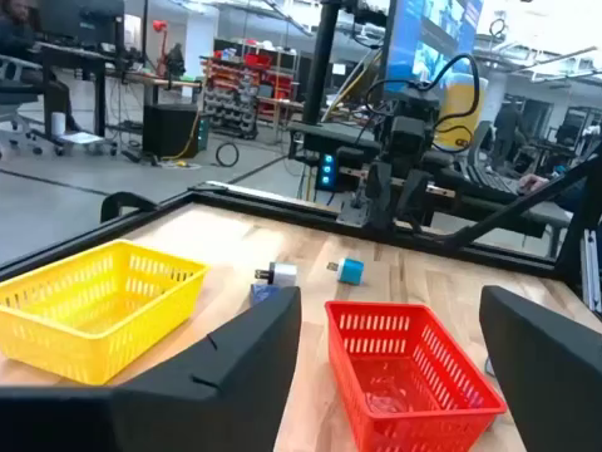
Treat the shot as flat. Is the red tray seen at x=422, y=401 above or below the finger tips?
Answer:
The red tray seen at x=422, y=401 appears below the finger tips in the shot.
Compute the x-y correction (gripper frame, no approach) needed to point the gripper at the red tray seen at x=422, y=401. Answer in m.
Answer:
It's 0.05 metres to the right and 0.21 metres down in the gripper's frame.
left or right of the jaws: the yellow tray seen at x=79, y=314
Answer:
That's left.
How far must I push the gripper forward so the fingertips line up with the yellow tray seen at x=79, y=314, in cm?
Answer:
23 centimetres along the approach axis.
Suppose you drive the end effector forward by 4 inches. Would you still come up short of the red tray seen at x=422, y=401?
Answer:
yes
